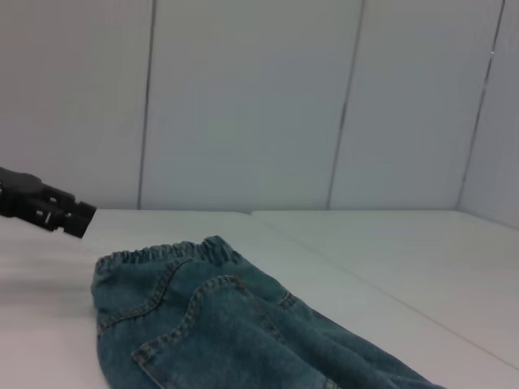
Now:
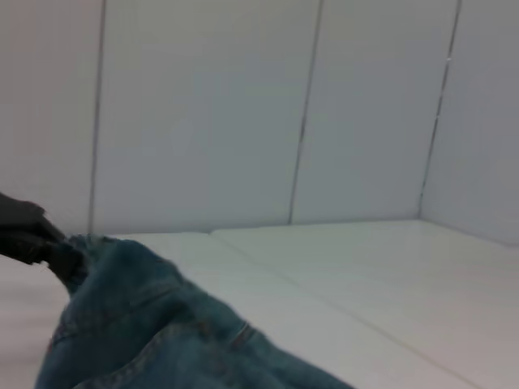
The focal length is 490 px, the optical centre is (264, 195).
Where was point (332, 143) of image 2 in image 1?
[373, 132]
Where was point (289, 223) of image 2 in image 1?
[327, 207]
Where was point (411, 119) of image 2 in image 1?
[454, 111]
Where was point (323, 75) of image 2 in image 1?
[367, 64]
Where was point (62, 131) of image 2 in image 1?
[117, 111]
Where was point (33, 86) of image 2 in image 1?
[93, 67]
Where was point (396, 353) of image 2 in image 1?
[428, 331]
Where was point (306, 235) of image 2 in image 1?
[342, 221]
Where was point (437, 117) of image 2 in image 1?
[480, 109]
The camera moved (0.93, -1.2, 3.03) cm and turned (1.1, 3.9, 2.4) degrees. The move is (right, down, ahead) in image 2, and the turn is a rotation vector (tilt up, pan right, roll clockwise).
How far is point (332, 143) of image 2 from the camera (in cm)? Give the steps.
Match in image 1: (373, 132)
Lens distortion: small
Corrected for the turn = (373, 132) rotated by (-1.1, -3.9, -2.4) degrees = (336, 139)
Parallax in x = 336 − 332 = 4 px, too small to triangulate
Depth ≈ 96.1 cm
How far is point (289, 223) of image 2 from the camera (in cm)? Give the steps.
Match in image 1: (327, 207)
Lens distortion: small
Corrected for the turn = (327, 207) rotated by (-1.1, -3.9, -2.4) degrees = (294, 214)
Parallax in y = 214 − 223 = -9 px, too small to triangulate
Depth ≈ 96.4 cm
